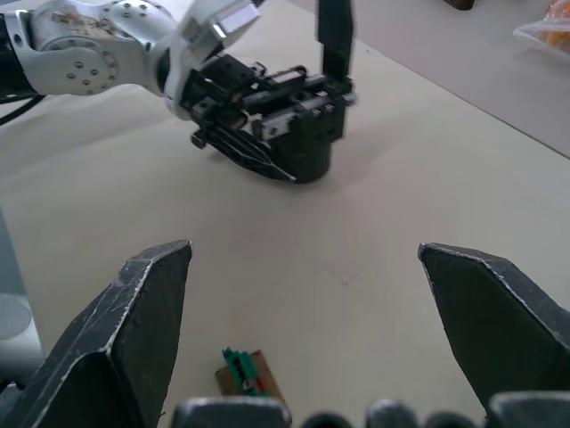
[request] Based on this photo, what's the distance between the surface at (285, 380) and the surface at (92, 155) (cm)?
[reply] 24.9 cm
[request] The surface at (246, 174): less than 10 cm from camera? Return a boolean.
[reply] false
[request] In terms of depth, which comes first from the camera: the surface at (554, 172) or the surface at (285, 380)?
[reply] the surface at (285, 380)
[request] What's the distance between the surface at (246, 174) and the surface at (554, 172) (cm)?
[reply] 24.6 cm
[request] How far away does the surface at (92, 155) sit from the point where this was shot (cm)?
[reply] 30.6 cm
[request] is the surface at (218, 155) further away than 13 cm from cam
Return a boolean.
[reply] true
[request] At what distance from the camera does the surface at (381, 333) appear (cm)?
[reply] 19.8 cm
